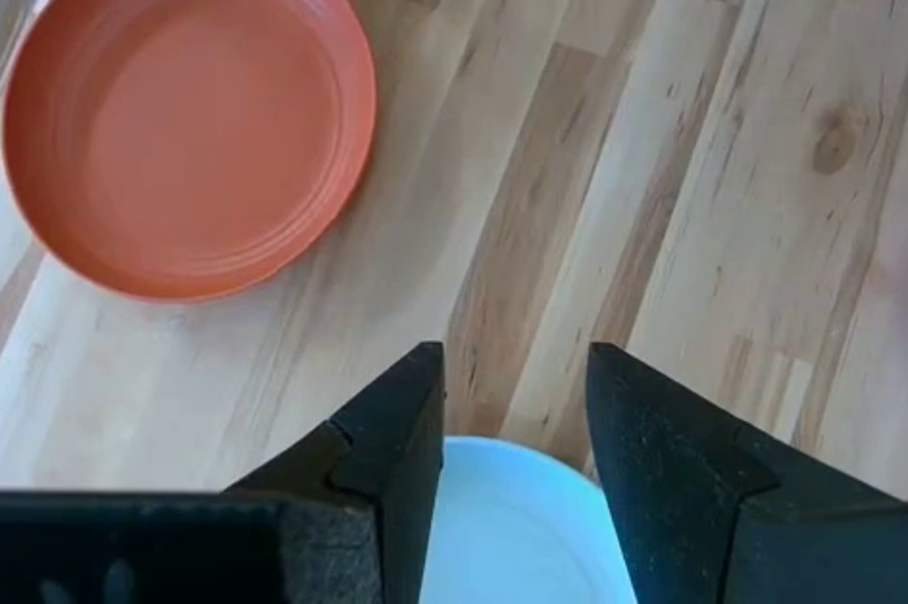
How far is the light blue plate at (524, 547) from my fingertips? I need it in centimetres.
23 centimeters
In gripper coordinates, how is the round orange-red plate at (189, 104) offset from the fingertips? I need it in centimetres.
left: 16 centimeters, up: 2 centimeters and forward: 25 centimeters
